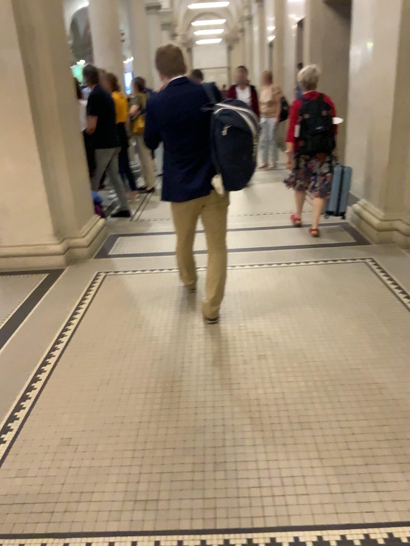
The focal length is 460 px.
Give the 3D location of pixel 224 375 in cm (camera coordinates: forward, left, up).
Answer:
(248, -10, -57)

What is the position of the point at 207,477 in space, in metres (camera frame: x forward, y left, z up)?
(1.83, -0.01, -0.83)

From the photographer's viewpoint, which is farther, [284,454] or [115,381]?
[115,381]

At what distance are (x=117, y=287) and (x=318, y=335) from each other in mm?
1682

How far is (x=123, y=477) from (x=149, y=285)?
1.99 meters

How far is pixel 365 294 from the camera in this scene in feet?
10.8

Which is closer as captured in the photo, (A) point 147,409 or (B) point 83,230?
(A) point 147,409

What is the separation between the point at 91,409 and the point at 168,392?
39cm

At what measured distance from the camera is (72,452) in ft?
6.57

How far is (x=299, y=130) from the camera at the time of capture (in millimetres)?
4266

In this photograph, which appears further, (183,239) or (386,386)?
(183,239)

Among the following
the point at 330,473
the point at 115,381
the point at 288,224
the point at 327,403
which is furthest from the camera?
the point at 288,224

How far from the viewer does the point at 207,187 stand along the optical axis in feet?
9.28

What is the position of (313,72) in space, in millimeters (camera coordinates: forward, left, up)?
(4301, -1022, 1882)

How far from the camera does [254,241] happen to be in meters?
4.55

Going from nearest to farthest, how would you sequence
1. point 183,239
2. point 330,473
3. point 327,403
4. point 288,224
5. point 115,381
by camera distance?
1. point 330,473
2. point 327,403
3. point 115,381
4. point 183,239
5. point 288,224

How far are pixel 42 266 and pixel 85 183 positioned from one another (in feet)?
3.39

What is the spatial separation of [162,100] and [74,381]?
1711 millimetres

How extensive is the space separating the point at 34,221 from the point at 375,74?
134 inches

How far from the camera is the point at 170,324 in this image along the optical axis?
120 inches

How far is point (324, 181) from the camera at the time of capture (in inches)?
177

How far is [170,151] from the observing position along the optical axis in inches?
109

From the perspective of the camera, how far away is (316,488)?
5.75 ft
